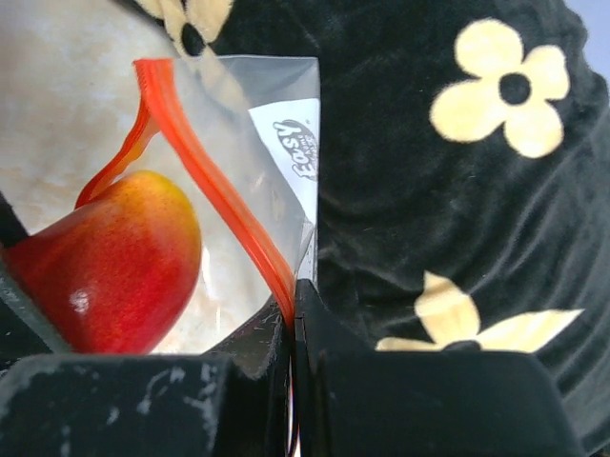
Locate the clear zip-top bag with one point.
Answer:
(278,125)

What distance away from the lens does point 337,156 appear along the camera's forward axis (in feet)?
0.94

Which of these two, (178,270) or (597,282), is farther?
(597,282)

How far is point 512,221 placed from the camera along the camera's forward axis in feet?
0.85

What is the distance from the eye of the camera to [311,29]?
10.17 inches

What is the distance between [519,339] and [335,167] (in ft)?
0.65

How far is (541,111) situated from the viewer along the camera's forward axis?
25.2cm

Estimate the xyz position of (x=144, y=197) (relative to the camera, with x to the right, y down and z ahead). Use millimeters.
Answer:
(-64, -14, 147)

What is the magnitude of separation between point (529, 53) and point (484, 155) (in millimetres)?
77

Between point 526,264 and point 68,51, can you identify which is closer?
point 526,264

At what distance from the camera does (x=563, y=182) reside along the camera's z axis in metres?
0.26

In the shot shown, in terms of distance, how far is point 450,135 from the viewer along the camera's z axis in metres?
0.25

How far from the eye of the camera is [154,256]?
140 millimetres

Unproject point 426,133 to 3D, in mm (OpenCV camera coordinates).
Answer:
(83, -67, 254)

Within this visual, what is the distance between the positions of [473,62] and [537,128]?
0.06 metres

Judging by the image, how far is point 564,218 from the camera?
10.37 inches

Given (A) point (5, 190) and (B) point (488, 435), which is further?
(A) point (5, 190)

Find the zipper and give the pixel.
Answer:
(211,171)

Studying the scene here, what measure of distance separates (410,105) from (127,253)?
0.20 meters

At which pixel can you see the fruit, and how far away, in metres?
(115, 258), 0.133 metres
